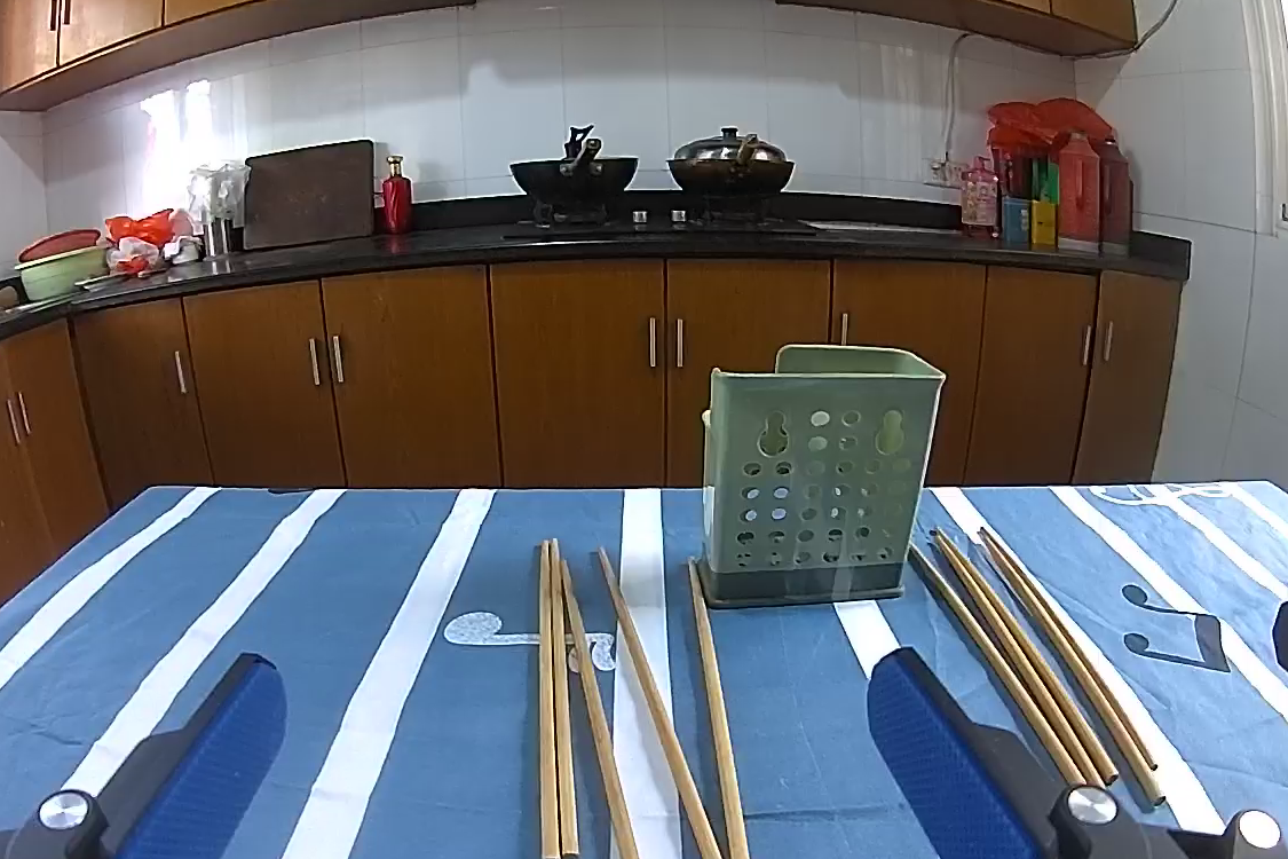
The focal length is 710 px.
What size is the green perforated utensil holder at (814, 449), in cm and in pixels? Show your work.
Real size ~ 15.7 cm
Edges: (824, 346), (824, 601)
Size in the image = 601 - 346 = 255 px
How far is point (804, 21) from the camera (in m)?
1.74
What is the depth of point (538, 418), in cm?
159.7
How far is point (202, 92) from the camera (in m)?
1.80
